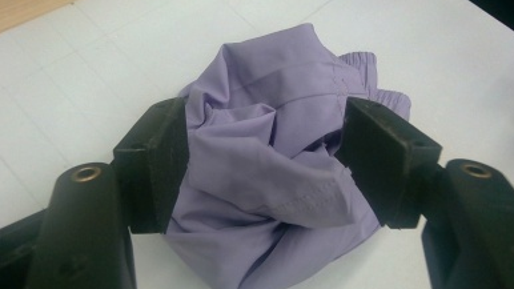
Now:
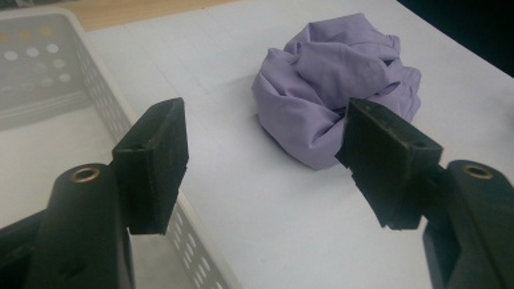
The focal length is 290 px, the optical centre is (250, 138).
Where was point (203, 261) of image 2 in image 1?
out of view
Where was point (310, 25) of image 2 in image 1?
[227, 51]
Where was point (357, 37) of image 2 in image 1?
[301, 85]
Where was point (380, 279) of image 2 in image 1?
out of view
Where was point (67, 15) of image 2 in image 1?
out of view
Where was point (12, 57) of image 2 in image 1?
out of view
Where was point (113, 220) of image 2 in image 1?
on the gripper
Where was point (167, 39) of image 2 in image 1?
[9, 81]
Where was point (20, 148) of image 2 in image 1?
out of view
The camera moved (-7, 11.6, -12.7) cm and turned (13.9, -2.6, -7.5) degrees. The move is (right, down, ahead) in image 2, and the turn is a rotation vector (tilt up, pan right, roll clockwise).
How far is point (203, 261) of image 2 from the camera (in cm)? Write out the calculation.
In image 1: out of view, so can't triangulate
Estimated depth ~ 16.1 cm
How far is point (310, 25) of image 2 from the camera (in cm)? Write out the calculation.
In image 1: (227, 51)
Lens distortion: small
Without the rotation = (227, 51) rotated by (-13.9, 2.6, 7.5) degrees = (247, 122)
Shift in y = 122 - 25 = 97 px
Pixels from centre = 122 - 138 = -16 px
Depth = (focal length * move down - pixels from centre * move ahead) / shift = (290 * 11.6 - (-16) * (-12.7)) / 97 = (3364 - 203.2) / 97 = 3160.8 / 97 = 32.6 cm
